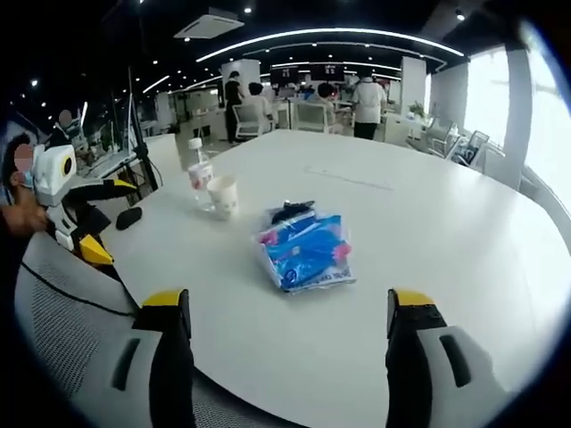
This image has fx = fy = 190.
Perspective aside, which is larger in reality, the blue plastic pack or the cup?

blue plastic pack

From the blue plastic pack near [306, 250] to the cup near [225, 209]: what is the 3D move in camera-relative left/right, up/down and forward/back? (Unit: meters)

left 0.161 / up 0.060 / forward 0.112

